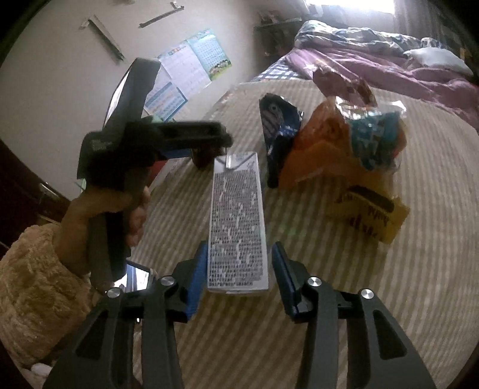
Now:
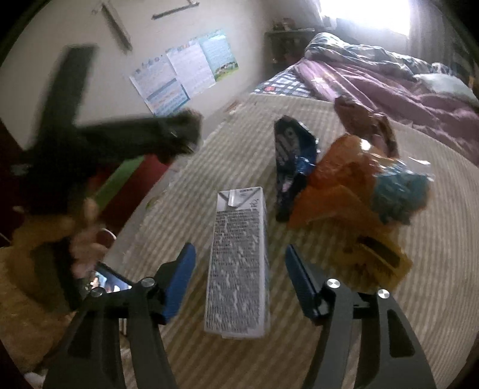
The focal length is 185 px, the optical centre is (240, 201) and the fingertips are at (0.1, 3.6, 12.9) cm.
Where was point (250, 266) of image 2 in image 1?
[251, 219]
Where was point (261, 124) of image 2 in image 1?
[250, 107]
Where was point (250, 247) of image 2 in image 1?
[249, 203]
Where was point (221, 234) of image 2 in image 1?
[221, 193]
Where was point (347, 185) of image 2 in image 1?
[327, 140]
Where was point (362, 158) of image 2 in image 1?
[336, 111]
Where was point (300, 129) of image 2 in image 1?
[282, 102]
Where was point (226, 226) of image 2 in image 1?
[225, 185]
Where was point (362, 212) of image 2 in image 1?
[346, 162]
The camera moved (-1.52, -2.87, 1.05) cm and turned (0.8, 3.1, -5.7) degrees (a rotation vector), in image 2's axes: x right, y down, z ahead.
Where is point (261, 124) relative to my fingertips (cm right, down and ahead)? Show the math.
Match in image 1: (250, 107)
Lens distortion: too large to triangulate
Depth by eye ~ 27.5 cm
Right of the camera ~ 3.4 cm
Down from the camera ~ -12.3 cm
Offset = (right, down, depth) - fingertips = (3.4, -12.3, 27.5) - (0.1, 3.6, 12.9) = (3.3, -15.9, 14.6) cm
Between the fingers? no
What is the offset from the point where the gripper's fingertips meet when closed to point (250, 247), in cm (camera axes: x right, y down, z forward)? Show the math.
Match in image 1: (249, 203)
Lens distortion: small
With the camera's turn undone = (249, 203) rotated by (-0.8, -3.1, 5.7) degrees = (239, 206)
Parallax in y = 206 - 247 = -41 px
Pixels from centre = 206 - 201 = 5 px
Depth = (focal length * move down - pixels from centre * move ahead) / parallax = (185 * (-2.87) - 5 * 1.05) / (-41) = (-530.95 - 5.25) / (-41) = -536.2 / (-41) = 13.1 cm
Right of the camera = (x - centre x) * depth / focal length = (250 - 240) * 13.1 / 185 = 0.7 cm
Down from the camera = (y - centre y) * depth / focal length = (247 - 201) * 13.1 / 185 = 3.3 cm
Offset = (right, down, depth) - fingertips = (0.7, 3.3, 13.1) - (0.1, 3.6, 12.9) = (0.6, -0.3, 0.2) cm
Between the fingers? yes
